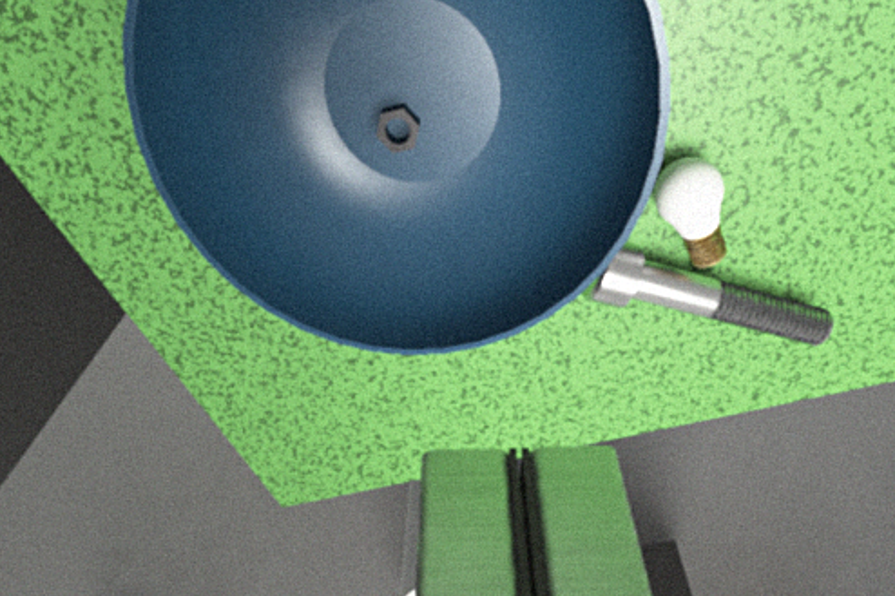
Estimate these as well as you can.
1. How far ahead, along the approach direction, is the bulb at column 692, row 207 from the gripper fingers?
approximately 17.3 centimeters
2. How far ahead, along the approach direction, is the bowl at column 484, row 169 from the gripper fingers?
approximately 19.8 centimeters
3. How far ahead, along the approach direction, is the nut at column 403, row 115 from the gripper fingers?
approximately 19.2 centimeters
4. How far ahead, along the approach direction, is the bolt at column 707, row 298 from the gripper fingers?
approximately 17.5 centimeters
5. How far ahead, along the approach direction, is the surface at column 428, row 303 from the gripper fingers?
approximately 16.5 centimeters
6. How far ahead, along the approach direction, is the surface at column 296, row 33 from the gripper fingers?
approximately 19.9 centimeters
